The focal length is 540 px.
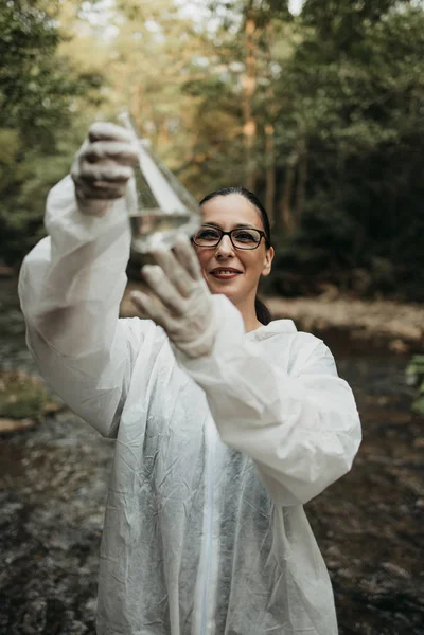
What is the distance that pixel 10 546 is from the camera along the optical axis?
13.5ft

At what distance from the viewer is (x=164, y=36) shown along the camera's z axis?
15.8m

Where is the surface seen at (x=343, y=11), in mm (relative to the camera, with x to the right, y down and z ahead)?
(1310, -3047, 5391)

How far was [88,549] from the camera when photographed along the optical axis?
414cm

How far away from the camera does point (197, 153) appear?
66.1 ft

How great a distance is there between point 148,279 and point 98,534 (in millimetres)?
3893

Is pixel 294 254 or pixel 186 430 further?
pixel 294 254

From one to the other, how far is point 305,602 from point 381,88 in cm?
1140

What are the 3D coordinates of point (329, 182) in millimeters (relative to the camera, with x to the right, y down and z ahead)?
(4311, -4974, 19984)

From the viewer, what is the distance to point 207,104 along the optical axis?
18.0 meters

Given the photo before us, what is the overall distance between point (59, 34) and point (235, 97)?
41.3ft

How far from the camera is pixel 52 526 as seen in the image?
14.6ft

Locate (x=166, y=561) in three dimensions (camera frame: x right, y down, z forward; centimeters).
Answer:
(-13, 68, 151)

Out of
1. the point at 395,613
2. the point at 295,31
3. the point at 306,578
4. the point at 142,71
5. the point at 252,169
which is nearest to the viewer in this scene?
the point at 306,578

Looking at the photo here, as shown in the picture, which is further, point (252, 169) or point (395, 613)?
point (252, 169)

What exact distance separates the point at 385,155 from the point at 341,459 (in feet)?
60.8

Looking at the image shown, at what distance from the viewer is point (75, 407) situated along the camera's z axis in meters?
1.50

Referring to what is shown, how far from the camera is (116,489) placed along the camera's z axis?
161 cm

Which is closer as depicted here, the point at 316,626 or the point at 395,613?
the point at 316,626

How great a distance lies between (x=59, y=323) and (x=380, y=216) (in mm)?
19748

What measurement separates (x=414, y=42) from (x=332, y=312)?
340 inches

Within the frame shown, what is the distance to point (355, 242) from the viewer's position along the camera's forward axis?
19156mm

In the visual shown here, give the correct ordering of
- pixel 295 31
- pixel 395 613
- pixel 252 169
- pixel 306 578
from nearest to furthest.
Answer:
1. pixel 306 578
2. pixel 395 613
3. pixel 295 31
4. pixel 252 169
